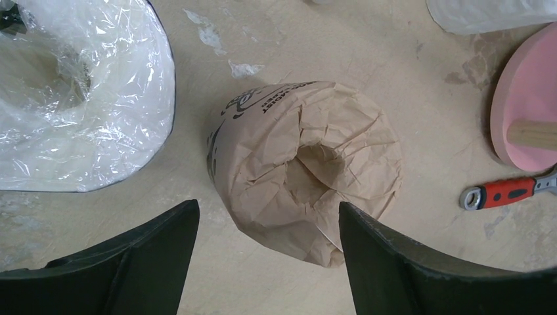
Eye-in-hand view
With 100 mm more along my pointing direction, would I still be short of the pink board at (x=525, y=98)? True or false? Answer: True.
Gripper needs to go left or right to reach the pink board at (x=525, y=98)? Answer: Right.
